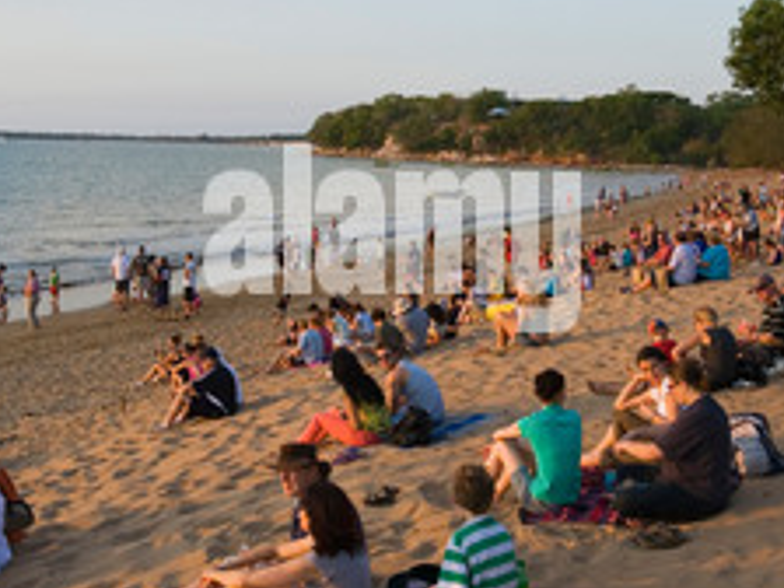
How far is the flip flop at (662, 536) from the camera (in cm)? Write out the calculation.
Opposite edges: (630, 540), (687, 540)
Actual span ≈ 33.2 cm
Span in pixels = 687 − 630 = 57 px
Focal length ≈ 1010 px
Distance = focal length × actual span / span in pixels = 1010 × 33.2 / 57 = 588.3 cm
